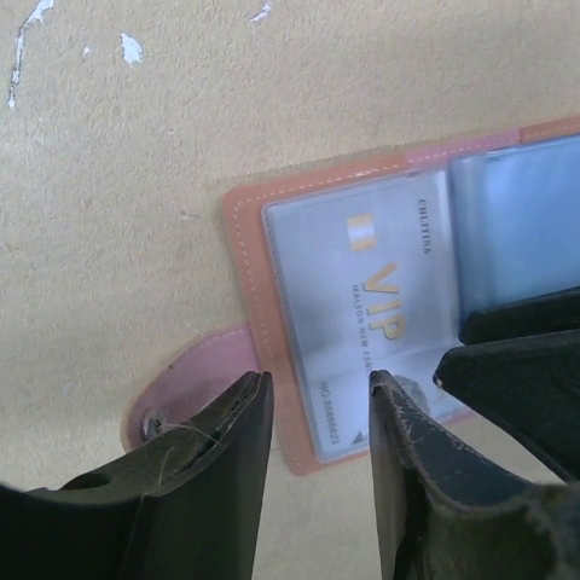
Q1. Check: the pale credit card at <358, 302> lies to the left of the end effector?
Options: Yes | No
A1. No

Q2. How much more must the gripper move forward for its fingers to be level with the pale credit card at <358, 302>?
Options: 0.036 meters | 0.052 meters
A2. 0.036 meters

